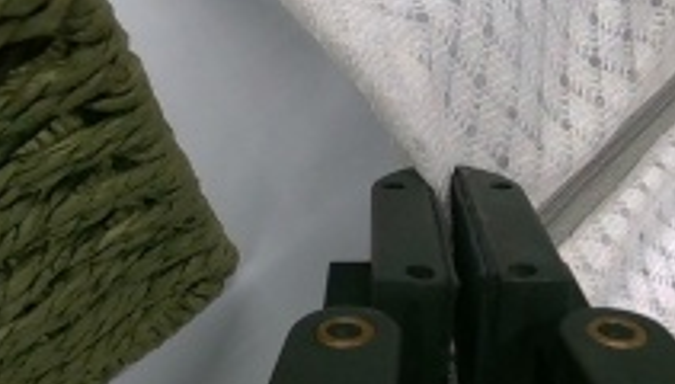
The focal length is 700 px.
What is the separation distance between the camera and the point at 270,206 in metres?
0.16

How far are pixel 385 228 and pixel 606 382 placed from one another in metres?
0.04

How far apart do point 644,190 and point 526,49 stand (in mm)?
38

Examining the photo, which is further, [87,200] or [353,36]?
[353,36]

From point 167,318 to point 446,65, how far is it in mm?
73

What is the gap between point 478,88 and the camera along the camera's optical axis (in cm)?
13.7

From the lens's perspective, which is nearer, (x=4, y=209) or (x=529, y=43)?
(x=4, y=209)

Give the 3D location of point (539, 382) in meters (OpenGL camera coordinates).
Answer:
(0.024, -0.022, -0.079)

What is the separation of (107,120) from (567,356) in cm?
5.9

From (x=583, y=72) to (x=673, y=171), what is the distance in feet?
0.09

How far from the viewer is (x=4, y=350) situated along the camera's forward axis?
0.11 metres

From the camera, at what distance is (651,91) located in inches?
5.89

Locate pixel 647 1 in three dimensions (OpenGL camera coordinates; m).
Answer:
(0.070, 0.043, -0.154)

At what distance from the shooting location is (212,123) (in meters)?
0.17

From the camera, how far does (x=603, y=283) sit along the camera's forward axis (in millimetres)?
129

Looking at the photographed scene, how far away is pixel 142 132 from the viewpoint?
0.09m

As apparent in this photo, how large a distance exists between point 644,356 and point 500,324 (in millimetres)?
17

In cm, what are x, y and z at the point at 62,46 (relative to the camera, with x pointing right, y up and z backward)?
(-2.7, 1.4, -7.2)

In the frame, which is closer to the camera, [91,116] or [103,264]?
[91,116]

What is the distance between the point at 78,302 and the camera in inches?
4.41

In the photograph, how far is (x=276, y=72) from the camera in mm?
172

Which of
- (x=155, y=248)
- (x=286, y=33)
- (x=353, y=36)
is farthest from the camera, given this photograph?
(x=286, y=33)

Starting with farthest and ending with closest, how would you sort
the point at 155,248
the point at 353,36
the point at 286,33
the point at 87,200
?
1. the point at 286,33
2. the point at 353,36
3. the point at 155,248
4. the point at 87,200
